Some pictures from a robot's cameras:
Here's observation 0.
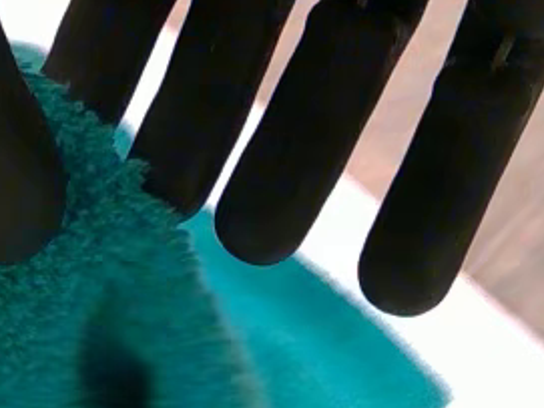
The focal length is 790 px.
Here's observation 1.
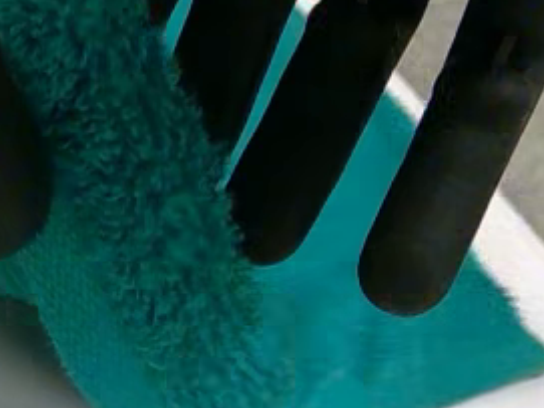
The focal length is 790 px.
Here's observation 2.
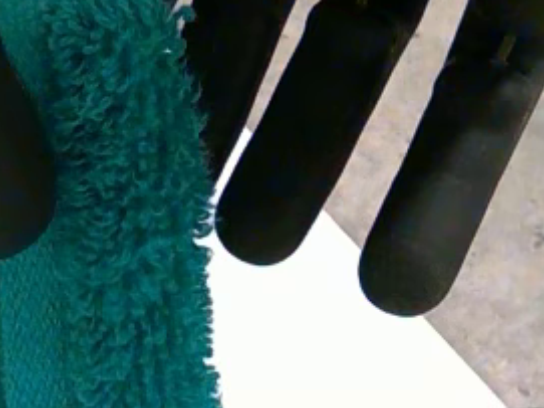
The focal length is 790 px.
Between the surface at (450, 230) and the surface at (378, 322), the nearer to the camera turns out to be the surface at (450, 230).
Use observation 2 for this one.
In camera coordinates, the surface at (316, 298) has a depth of 20.5 inches.
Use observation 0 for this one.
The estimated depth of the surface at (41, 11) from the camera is 27.8 inches.
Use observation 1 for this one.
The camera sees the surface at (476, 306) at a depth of 15.1 inches.
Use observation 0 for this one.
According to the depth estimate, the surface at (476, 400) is 19.2 inches from the camera.
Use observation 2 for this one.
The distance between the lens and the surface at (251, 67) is 5.5 inches.
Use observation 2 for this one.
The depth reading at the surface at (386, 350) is 21.2 inches.
